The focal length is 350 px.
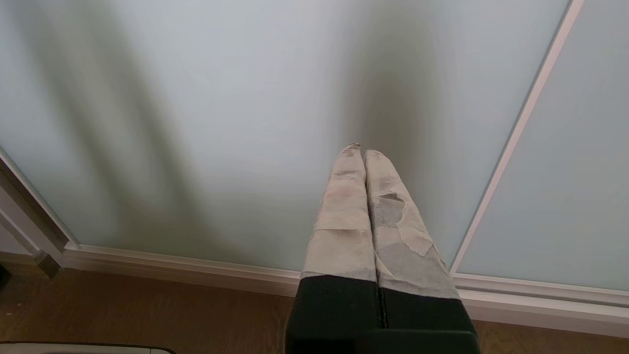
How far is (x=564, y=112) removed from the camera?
0.42 m

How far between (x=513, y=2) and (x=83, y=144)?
63.9 cm

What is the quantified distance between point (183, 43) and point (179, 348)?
0.62m

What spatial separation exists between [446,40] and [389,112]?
0.363ft

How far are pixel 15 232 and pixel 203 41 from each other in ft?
2.22

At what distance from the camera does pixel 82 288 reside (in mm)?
858

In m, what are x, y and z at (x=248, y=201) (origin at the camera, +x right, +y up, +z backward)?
(-0.116, -0.044, -0.638)

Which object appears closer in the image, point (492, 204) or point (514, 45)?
point (514, 45)

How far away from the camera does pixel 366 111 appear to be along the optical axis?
0.46m

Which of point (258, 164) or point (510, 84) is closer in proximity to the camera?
point (510, 84)

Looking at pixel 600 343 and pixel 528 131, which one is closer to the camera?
pixel 528 131

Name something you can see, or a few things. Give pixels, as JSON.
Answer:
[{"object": "door glass", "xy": [222, 88]}]

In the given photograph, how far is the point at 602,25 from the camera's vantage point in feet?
1.14

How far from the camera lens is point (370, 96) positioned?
1.459 feet

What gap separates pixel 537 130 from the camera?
444 mm

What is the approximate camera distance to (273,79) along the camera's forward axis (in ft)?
1.48

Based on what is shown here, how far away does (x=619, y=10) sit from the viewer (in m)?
0.34

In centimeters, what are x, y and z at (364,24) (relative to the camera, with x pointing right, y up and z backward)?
(5.4, 16.5, -38.3)
